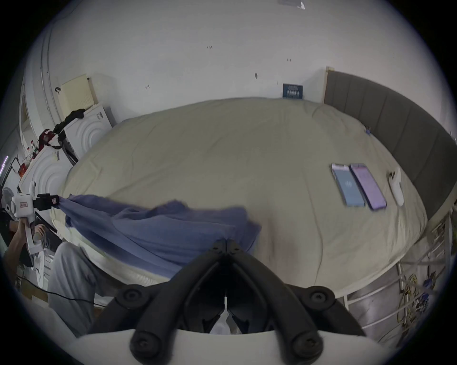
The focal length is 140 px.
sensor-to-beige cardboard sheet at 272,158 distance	35 centimetres
